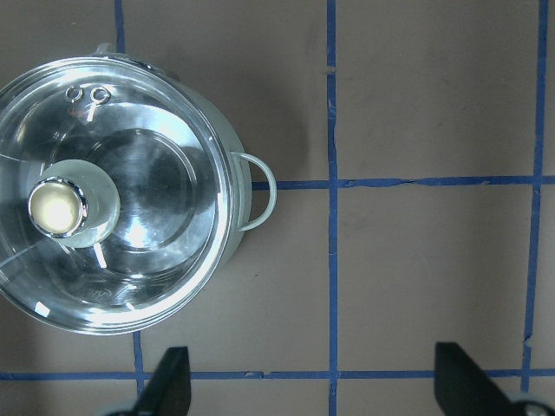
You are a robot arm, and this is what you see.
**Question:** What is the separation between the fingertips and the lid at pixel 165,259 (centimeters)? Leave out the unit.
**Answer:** 27.3

